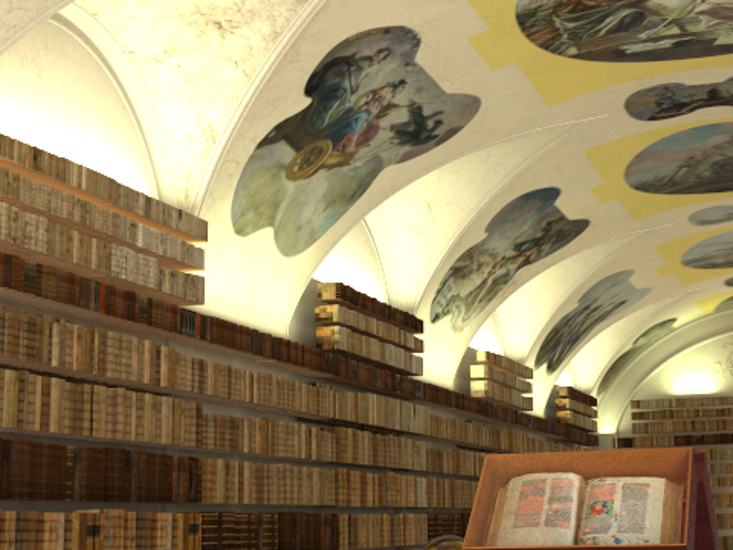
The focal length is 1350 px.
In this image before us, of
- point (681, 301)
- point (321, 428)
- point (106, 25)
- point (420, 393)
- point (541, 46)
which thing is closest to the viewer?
point (106, 25)

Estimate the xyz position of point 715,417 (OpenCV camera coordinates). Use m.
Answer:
(9.73, 3.98, 37.46)

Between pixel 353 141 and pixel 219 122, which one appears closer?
pixel 219 122

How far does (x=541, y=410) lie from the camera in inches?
1280

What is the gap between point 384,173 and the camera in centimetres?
1804

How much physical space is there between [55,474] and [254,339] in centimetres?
434

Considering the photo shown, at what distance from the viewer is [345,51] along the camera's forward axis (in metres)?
14.8

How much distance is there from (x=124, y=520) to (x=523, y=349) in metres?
17.8

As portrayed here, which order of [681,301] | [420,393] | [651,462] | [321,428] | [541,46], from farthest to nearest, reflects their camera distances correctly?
[681,301], [420,393], [321,428], [541,46], [651,462]

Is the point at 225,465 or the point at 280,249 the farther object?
the point at 280,249

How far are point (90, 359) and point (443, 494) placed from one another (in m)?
11.1

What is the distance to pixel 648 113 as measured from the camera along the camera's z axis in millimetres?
19785

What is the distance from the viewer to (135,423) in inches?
514

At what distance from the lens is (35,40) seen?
42.8 feet

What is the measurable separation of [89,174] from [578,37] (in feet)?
22.3

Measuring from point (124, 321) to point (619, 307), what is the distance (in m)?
21.0

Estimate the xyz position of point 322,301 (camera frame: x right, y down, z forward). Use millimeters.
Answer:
(-593, 365, 18706)

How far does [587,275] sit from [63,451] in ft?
59.4

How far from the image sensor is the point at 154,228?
1401 centimetres

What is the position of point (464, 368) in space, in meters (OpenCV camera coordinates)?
(1.94, 1.84, 26.62)

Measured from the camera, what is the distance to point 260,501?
15.5 metres

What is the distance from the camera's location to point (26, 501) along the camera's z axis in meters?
12.4

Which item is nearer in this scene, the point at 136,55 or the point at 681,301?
the point at 136,55
